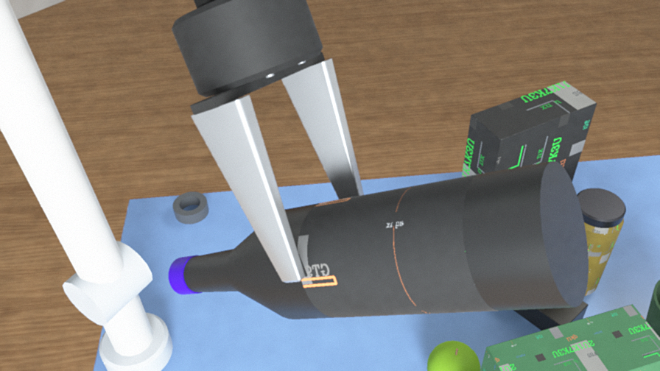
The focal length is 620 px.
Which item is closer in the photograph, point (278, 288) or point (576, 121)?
point (278, 288)

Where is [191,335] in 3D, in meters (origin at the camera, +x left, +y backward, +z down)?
(0.179, -0.807, 0.194)

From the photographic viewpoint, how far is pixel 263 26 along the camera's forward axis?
340 millimetres

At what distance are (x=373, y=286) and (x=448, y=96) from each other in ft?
8.341

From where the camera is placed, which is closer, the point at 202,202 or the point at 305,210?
the point at 305,210

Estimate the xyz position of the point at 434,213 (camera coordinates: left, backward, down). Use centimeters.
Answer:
(-5.6, -33.2, 1.5)

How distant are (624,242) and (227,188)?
1710 millimetres

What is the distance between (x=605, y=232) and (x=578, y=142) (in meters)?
0.142

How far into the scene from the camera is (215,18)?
337 mm

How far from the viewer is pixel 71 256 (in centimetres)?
63.2

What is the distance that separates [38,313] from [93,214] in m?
1.596

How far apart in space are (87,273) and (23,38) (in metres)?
0.253

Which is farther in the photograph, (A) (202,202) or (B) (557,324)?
(A) (202,202)

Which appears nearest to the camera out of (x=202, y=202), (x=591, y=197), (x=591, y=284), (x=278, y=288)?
(x=278, y=288)

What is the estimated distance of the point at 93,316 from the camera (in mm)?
680

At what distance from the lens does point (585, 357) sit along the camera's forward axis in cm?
53.3

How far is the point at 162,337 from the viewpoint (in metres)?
0.765

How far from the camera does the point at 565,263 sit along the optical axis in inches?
12.38

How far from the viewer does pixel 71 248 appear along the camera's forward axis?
62.0cm

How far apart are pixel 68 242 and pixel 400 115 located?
86.55 inches

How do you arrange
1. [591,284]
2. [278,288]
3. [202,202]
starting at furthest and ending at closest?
[202,202] > [591,284] > [278,288]

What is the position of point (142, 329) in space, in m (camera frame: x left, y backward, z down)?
(0.220, -0.734, 0.169)

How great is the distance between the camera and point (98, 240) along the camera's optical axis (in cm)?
62.6
